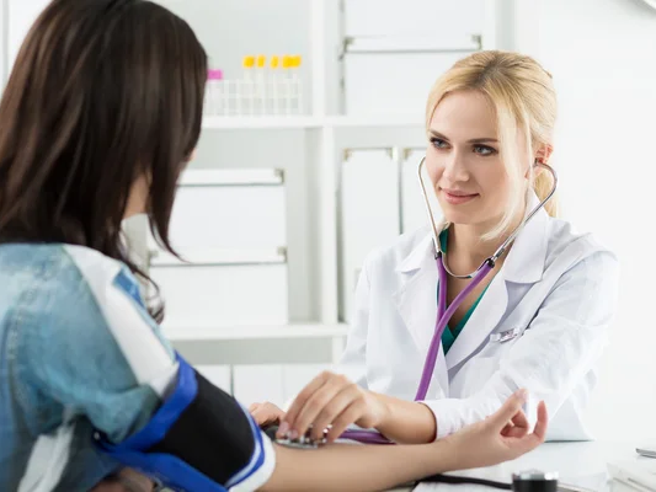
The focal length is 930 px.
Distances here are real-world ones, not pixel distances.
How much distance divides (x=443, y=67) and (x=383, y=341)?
43.4 inches

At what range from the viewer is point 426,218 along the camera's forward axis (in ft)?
8.24

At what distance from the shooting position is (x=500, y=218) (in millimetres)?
1727

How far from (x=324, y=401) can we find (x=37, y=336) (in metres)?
0.37

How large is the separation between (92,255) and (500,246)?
96 cm

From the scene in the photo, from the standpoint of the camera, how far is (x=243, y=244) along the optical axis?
2.49 m

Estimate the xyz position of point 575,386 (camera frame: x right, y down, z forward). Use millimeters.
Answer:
(429, 244, 1617)

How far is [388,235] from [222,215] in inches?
17.6

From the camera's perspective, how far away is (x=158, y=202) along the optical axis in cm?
99

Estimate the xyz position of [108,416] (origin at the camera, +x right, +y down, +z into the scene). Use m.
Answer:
(-0.20, 0.16, 0.86)

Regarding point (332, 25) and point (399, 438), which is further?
point (332, 25)

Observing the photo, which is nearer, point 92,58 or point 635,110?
point 92,58

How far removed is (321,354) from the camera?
291cm

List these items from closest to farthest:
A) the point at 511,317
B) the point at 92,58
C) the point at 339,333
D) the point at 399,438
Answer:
the point at 92,58
the point at 399,438
the point at 511,317
the point at 339,333

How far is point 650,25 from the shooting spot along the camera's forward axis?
2539mm

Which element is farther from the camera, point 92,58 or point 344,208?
point 344,208

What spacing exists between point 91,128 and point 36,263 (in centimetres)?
15

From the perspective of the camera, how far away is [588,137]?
2520 mm

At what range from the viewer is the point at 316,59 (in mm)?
2488

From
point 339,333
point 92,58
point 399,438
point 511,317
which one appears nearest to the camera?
point 92,58

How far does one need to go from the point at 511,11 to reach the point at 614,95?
0.44 meters

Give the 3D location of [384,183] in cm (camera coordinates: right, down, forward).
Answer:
(15, -17, 250)

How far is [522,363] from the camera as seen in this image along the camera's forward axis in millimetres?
1403
